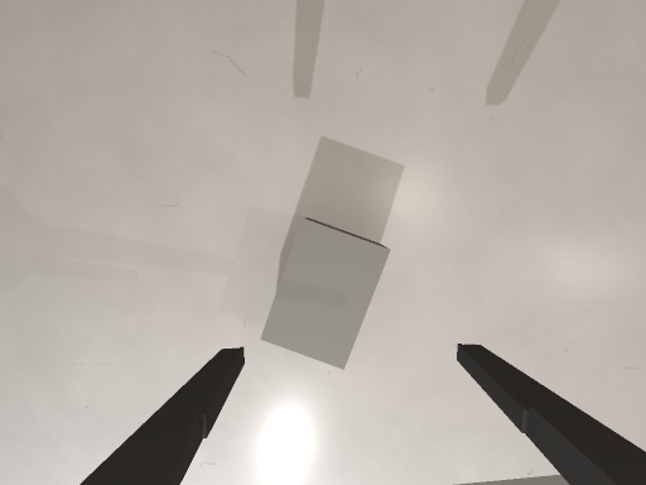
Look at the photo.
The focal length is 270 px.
the spot at pixel x=111, y=176 camera range: 17.8cm
closer to viewer the spot at pixel x=67, y=297 vs the block located at x=324, y=292: The block located at x=324, y=292
the spot at pixel x=244, y=263 z distance from camera: 18.0cm
camera depth of the spot at pixel x=497, y=211: 17.0cm
the spot at pixel x=596, y=248 depth: 17.0cm
lens-to-spot at pixel x=234, y=179 distance: 17.5cm
the spot at pixel x=57, y=51 distance to camera: 17.1cm
